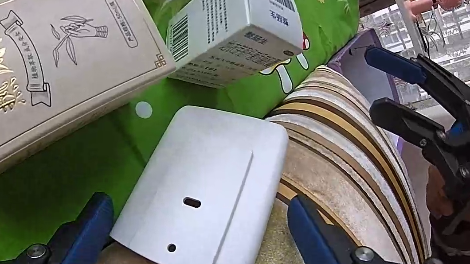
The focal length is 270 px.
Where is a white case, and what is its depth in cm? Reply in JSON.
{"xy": [204, 197], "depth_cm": 10.9}
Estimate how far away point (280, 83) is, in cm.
22.5
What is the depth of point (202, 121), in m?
0.135
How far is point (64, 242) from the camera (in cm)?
7.7
